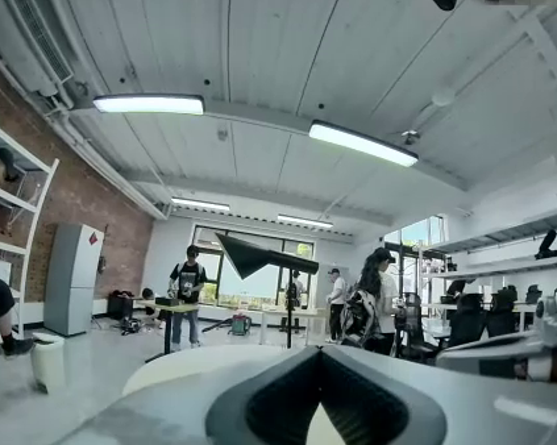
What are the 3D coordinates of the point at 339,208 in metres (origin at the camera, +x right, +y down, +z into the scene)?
(1.138, -0.275, 3.644)

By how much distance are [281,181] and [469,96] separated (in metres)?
2.606

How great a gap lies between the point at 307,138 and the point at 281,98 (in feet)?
1.930

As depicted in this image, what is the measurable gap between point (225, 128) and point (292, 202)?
1.765 metres

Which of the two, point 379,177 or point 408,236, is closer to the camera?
point 379,177

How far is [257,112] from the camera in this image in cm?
181.7

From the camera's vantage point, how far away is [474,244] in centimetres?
172.3

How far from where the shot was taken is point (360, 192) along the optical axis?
3.089m

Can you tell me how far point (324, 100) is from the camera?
64.96 inches

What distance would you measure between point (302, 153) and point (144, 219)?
12.769 ft

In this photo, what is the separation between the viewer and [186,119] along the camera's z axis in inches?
82.90

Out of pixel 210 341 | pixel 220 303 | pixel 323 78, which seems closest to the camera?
pixel 323 78

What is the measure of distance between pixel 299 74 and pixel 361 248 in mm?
4365

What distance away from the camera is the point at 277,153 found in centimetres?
251.7

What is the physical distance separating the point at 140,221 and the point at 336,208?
13.763 ft

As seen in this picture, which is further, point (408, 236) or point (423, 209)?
point (408, 236)

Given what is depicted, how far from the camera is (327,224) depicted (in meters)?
3.861

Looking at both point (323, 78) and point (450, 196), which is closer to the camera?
point (323, 78)

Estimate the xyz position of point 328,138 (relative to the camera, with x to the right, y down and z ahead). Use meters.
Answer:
(0.421, -0.744, 1.656)

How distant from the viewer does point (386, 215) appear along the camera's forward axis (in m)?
3.687

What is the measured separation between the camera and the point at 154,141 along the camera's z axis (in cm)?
251.3

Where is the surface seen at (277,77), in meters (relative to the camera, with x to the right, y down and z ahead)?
(-0.045, -1.228, 1.511)

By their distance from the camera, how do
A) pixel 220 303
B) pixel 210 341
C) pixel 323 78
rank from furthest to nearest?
1. pixel 220 303
2. pixel 210 341
3. pixel 323 78
